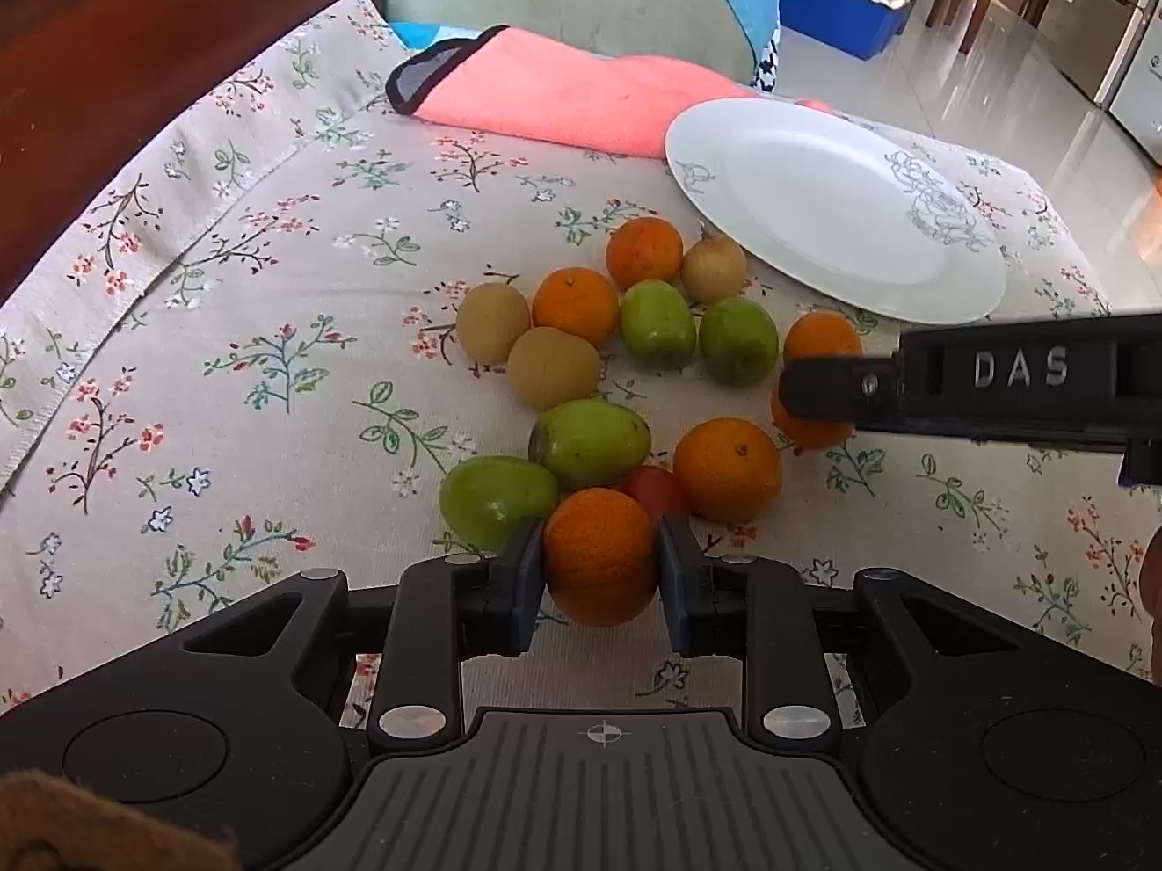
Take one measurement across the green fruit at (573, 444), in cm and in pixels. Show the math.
Physical size ≈ 3.6 cm
Endpoints: (529, 444), (649, 444)
Apparent size = 649 − 529 = 120 px
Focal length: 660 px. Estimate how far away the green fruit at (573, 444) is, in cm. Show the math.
Distance = focal length × physical size / apparent size = 660 × 3.6 / 120 = 19.8 cm
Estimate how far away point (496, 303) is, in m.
0.226
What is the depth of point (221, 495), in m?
0.181
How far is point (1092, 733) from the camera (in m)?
0.049
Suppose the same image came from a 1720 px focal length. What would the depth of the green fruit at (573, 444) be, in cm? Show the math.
Distance = focal length × physical size / apparent size = 1720 × 3.6 / 120 = 51.6 cm
